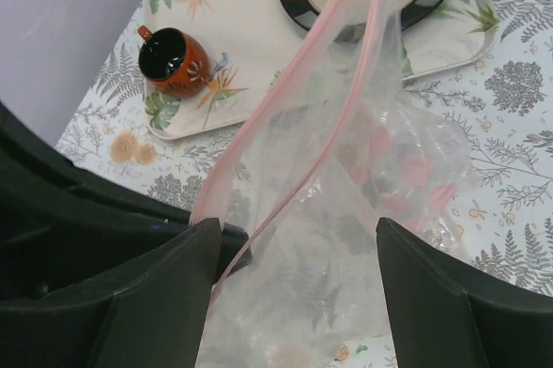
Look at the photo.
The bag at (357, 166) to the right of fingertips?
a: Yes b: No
a
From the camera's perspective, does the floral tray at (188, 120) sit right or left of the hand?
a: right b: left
b
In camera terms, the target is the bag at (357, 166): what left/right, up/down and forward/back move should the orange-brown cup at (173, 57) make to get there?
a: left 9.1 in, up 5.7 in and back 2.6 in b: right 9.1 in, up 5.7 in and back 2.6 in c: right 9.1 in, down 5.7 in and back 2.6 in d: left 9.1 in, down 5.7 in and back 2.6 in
c
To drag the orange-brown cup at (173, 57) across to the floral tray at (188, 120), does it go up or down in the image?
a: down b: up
a
